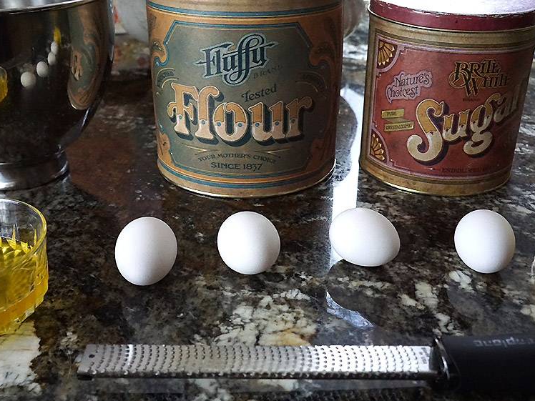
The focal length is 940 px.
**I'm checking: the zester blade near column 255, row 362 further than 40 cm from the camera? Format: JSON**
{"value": true}

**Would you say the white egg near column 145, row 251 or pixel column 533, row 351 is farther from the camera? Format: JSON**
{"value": "white egg near column 145, row 251"}

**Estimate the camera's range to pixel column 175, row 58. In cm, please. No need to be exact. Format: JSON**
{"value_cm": 73}

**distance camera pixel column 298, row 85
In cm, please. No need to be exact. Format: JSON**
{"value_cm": 74}

